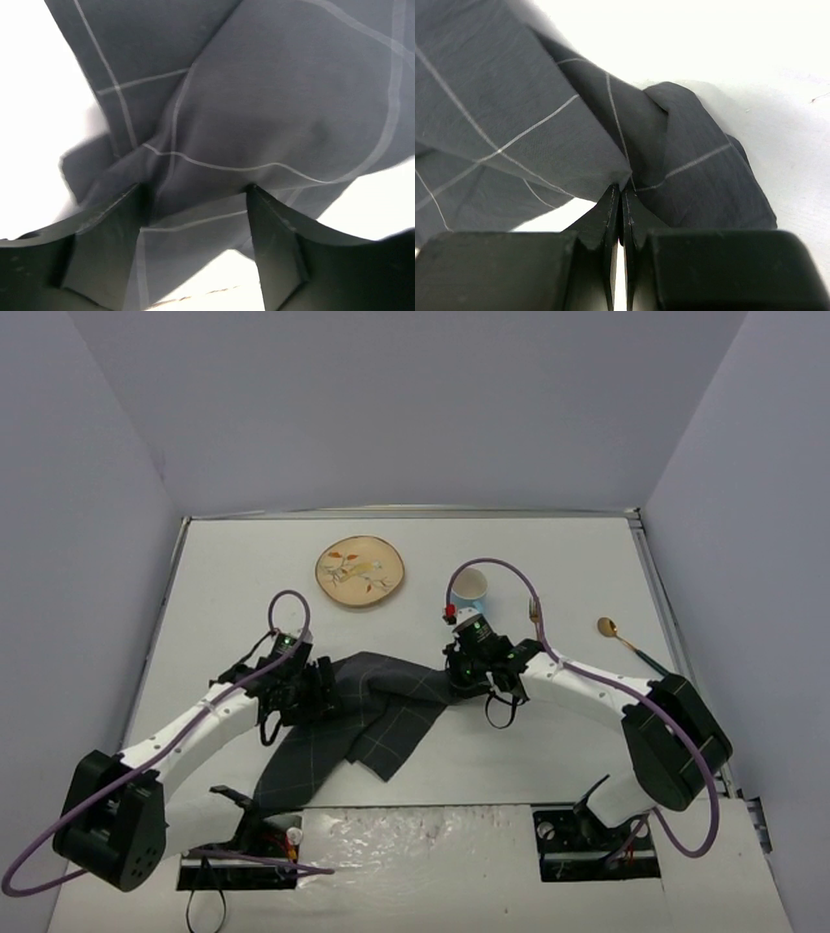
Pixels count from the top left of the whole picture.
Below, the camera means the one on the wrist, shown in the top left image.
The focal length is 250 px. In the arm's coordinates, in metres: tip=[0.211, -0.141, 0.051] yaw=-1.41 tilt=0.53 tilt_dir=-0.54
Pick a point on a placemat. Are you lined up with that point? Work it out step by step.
Placemat: at (259, 97)
Where the gripper would land: (195, 188)
Gap right in the image ≈ 0.035 m
Gap up in the image ≈ 0.052 m
Image right, in the arm's axes = (cos(yaw), sin(yaw)) = (cos(-1.41), sin(-1.41)) = (0.160, -0.987)
Image up, in the arm's axes = (-sin(yaw), cos(yaw)) = (0.987, 0.160)
Move = gap right × image right + gap up × image up = 0.035 × (0.160, -0.987) + 0.052 × (0.987, 0.160) = (0.057, -0.026) m
Target = tip + move = (0.211, -0.141) + (0.057, -0.026) = (0.268, -0.167) m
Length of the move = √(0.057² + (-0.026)²) = 0.063 m
Lined up (within 0.02 m)? 0.063 ≥ 0.02, so no
